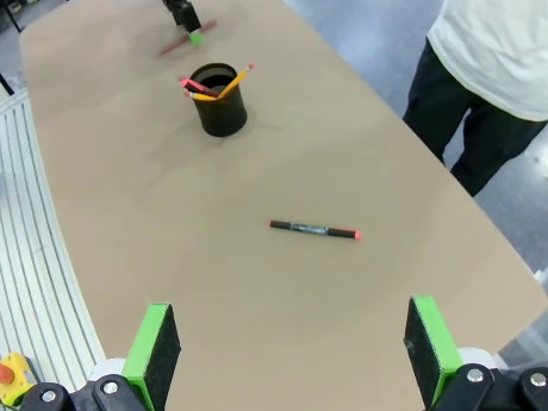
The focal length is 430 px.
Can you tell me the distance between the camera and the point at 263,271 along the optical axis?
0.617m

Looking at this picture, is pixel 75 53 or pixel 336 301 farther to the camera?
pixel 75 53

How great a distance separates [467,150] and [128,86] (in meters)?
0.876

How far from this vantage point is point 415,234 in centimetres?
61.5

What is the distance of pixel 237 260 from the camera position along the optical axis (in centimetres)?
62.8

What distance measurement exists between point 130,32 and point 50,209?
43.5cm

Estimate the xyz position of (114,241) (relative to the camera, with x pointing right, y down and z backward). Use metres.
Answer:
(-0.257, 0.059, -0.665)

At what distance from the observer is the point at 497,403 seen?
0.277ft

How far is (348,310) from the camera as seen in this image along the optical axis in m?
0.578

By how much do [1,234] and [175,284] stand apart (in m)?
0.537

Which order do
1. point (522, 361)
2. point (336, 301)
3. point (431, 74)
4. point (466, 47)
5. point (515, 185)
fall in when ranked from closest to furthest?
point (336, 301), point (466, 47), point (431, 74), point (522, 361), point (515, 185)

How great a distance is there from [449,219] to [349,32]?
1.738 meters

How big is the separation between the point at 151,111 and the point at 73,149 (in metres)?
0.170

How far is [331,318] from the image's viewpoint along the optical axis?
576 mm

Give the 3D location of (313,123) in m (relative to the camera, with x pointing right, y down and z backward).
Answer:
(0.068, -0.139, -0.723)

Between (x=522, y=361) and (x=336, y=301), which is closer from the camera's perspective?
(x=336, y=301)

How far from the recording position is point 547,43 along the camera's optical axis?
25.34 inches

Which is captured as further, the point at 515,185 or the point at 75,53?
the point at 515,185

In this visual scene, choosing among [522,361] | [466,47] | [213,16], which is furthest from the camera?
[522,361]

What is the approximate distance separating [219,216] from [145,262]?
0.136 meters

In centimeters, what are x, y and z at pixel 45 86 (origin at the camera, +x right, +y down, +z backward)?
(-51.4, -26.2, -85.1)

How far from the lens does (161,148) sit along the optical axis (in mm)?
734

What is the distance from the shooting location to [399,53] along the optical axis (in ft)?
6.540
